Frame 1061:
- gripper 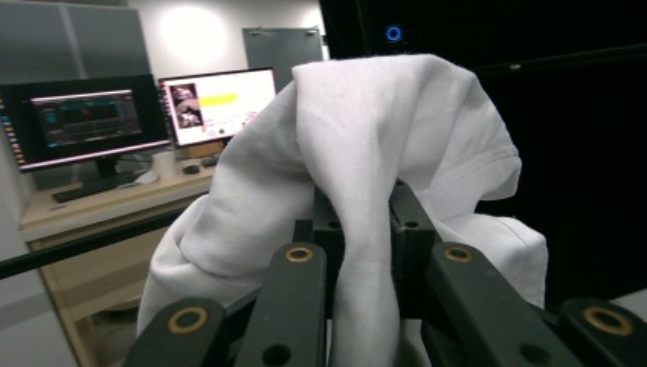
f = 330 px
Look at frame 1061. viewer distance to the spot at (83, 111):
1.5 meters
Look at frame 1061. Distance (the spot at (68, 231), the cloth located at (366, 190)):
1.4 meters
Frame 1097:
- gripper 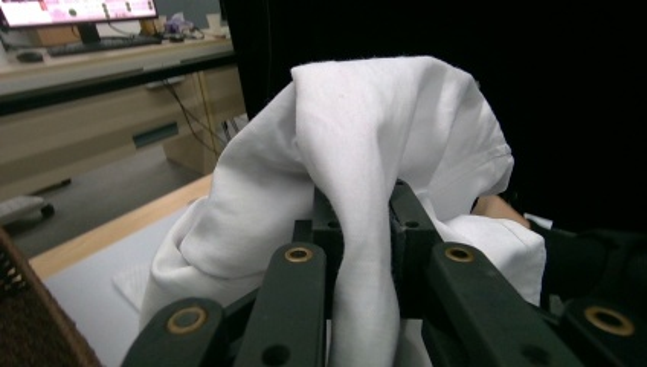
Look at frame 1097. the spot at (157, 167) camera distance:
2.0 meters
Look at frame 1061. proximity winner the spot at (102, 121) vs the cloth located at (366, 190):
the cloth located at (366, 190)
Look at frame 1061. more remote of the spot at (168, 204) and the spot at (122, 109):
the spot at (122, 109)
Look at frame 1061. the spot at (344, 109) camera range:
0.1 meters
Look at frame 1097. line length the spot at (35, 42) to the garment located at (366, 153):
1.8 meters
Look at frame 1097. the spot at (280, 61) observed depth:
1.4 meters
